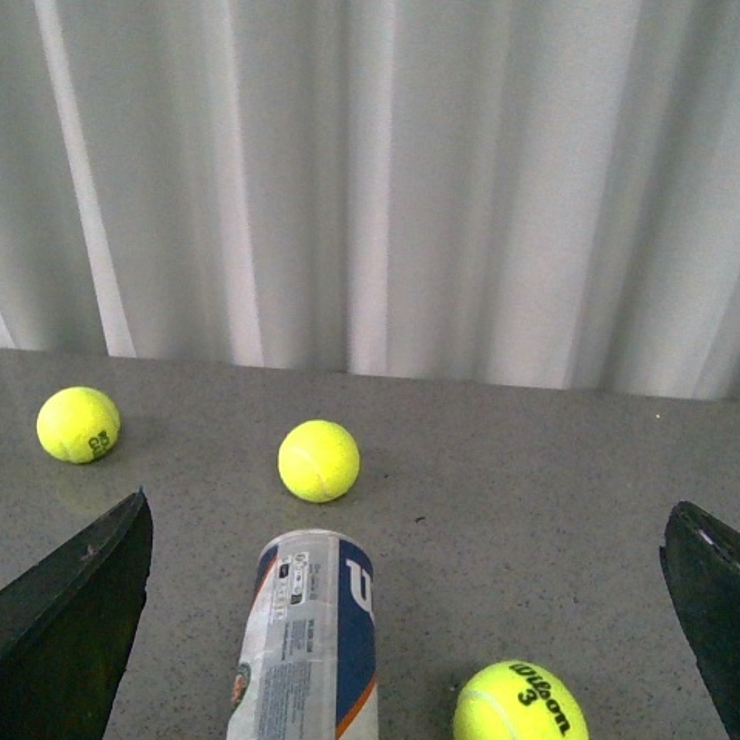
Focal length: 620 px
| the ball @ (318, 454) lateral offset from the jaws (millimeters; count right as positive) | -33 |
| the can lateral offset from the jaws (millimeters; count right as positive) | -29 |
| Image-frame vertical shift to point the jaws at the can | down |
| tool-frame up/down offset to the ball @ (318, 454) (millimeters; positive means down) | 237 |
